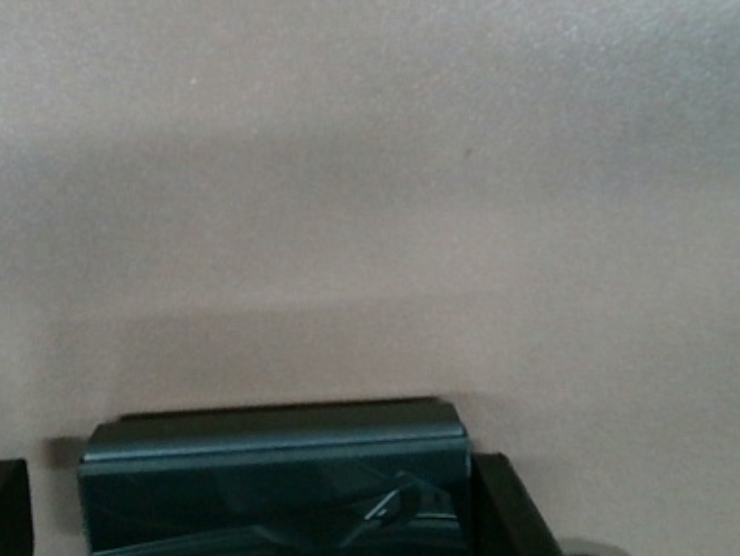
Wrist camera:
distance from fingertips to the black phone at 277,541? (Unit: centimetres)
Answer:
3.1
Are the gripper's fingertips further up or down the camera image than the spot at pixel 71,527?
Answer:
up
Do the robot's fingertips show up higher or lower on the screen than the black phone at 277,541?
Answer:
higher
